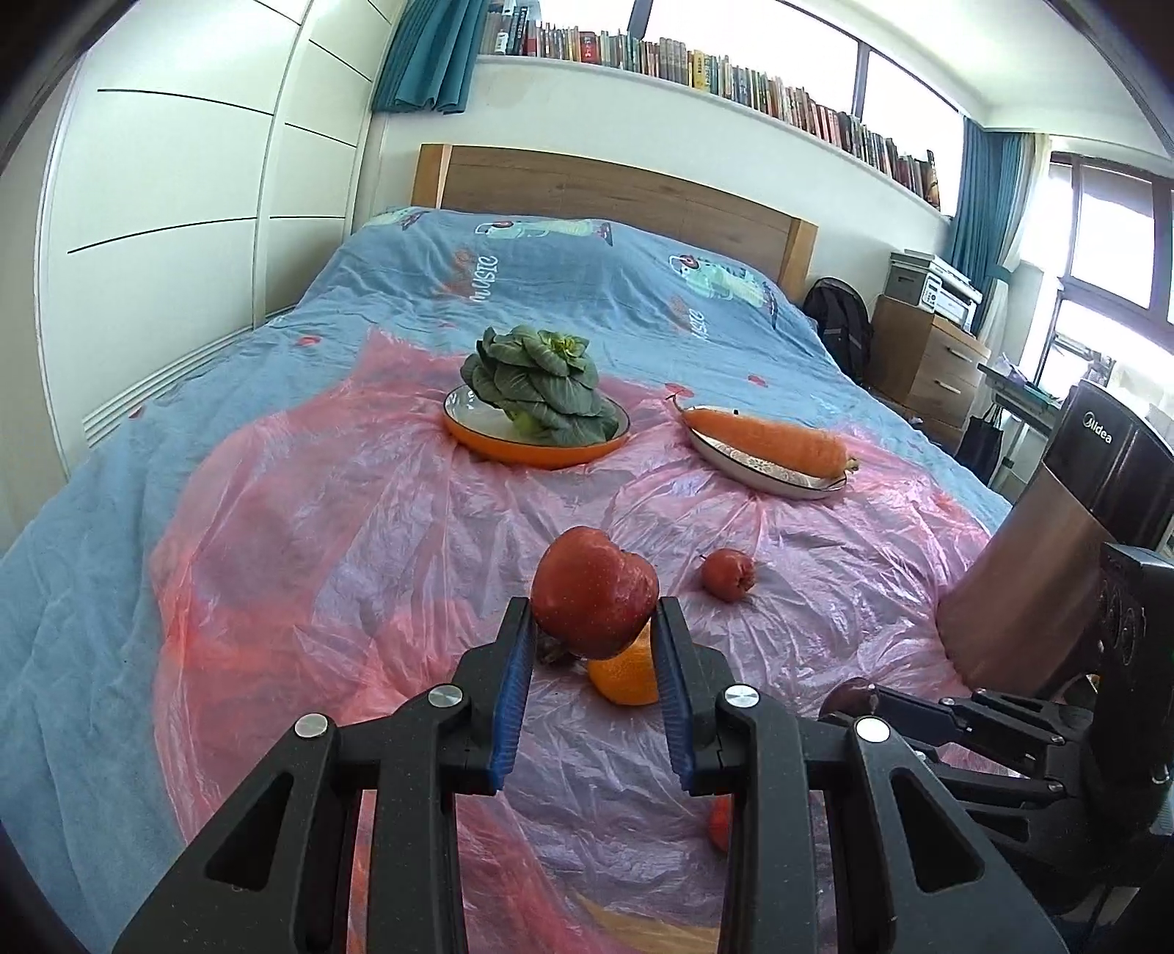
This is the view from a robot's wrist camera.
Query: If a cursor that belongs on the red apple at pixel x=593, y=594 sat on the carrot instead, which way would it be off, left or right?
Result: right
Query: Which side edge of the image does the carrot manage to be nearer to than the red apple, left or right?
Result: right
